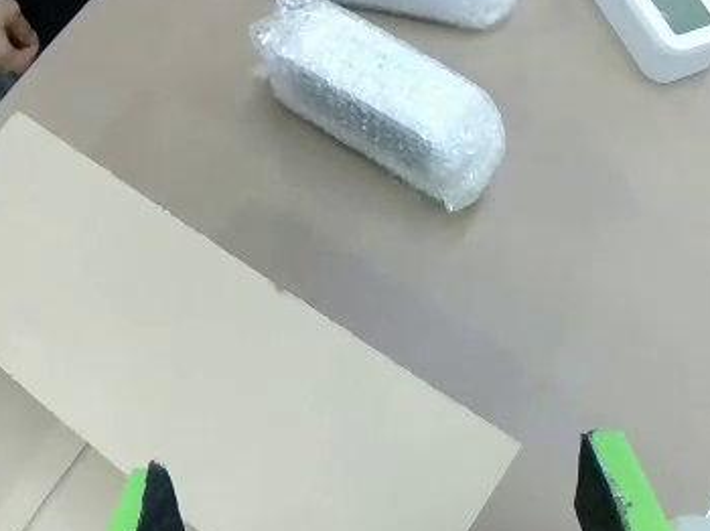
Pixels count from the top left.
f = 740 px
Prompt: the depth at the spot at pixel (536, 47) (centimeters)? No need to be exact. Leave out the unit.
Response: 52

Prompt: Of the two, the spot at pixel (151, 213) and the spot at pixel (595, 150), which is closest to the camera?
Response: spot at pixel (151, 213)

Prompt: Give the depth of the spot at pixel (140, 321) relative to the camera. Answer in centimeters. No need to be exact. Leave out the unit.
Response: 36

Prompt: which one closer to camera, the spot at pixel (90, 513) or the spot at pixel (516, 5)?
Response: spot at pixel (90, 513)

